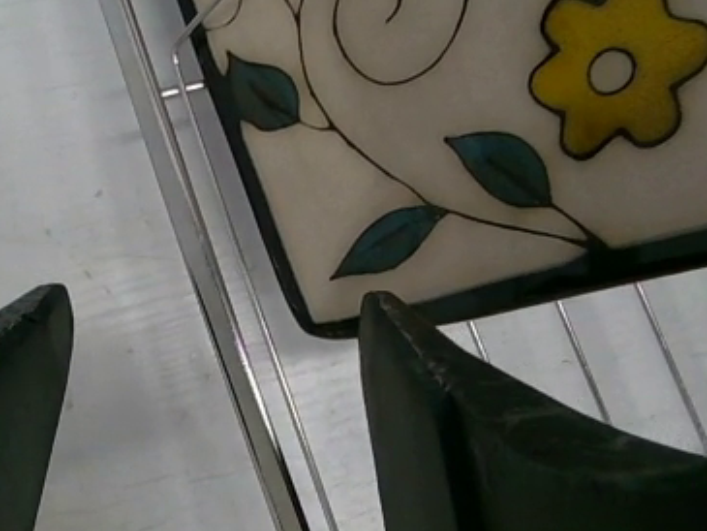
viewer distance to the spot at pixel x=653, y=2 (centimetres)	13.8
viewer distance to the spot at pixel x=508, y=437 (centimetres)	8.0
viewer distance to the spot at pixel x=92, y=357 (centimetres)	23.0
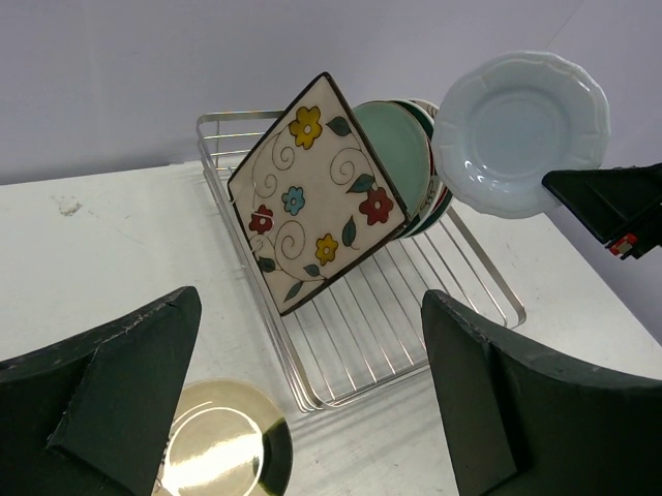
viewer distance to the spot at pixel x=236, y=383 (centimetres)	45.3
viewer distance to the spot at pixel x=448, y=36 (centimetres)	66.8
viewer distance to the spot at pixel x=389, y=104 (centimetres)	53.1
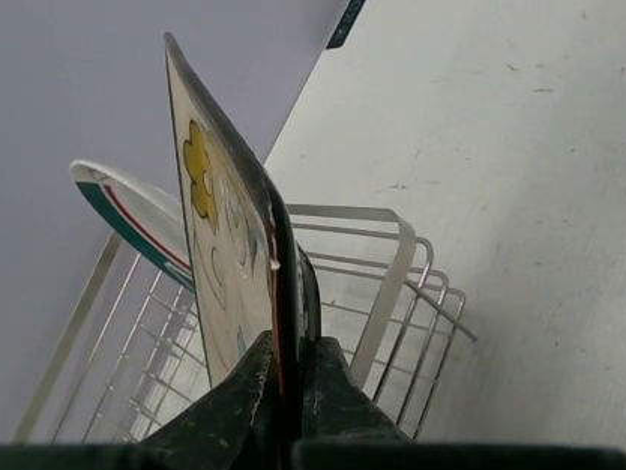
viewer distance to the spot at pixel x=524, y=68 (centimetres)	45.6
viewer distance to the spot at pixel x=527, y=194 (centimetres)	39.9
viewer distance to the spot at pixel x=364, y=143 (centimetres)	56.5
